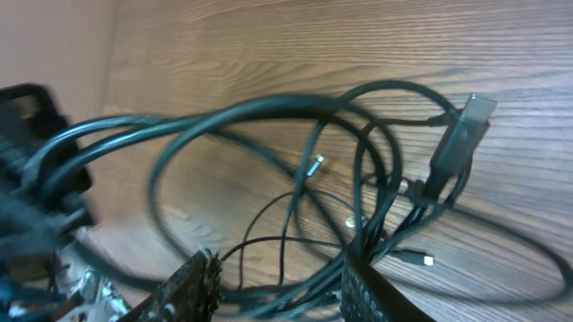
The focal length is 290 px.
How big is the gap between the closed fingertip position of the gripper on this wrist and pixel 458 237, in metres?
0.251

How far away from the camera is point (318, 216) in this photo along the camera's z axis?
0.369 m

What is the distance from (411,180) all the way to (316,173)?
11.6 centimetres

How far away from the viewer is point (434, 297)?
286mm

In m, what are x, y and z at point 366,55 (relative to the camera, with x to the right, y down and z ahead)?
(0.098, -0.124, 0.342)

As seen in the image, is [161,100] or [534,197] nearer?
[534,197]

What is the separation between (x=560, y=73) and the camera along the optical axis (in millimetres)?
239

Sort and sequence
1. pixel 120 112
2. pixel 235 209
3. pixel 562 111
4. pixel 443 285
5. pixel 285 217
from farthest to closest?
pixel 120 112, pixel 235 209, pixel 285 217, pixel 443 285, pixel 562 111

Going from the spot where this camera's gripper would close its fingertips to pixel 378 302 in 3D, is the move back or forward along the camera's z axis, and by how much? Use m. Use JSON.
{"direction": "back", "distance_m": 0.032}

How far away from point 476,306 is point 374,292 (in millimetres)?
274

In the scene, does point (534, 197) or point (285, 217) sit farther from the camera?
point (285, 217)

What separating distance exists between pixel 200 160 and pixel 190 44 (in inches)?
9.14

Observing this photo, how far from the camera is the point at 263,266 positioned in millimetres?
420

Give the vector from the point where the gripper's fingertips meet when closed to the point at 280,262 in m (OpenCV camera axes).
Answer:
(-0.004, 0.107, 0.306)

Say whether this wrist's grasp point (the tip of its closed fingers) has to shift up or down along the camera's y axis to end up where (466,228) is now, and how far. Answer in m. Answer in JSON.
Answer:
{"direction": "down", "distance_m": 0.031}

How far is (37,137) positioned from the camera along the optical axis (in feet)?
0.570

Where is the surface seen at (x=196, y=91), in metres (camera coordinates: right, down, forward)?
(-0.163, -0.127, 0.542)

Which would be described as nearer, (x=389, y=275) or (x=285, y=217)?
(x=389, y=275)

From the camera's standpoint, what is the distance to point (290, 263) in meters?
0.391

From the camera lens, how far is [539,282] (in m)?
0.240

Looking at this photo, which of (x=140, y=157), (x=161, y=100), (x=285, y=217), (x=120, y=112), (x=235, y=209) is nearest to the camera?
(x=285, y=217)

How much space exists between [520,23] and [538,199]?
15.5 centimetres

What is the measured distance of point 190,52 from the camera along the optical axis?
0.561m

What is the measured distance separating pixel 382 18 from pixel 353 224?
243mm

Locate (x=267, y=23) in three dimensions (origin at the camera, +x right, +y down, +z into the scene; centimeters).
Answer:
(-2.5, -20.8, 44.2)

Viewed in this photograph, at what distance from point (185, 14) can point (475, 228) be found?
1.975 feet

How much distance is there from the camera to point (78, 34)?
0.726 metres
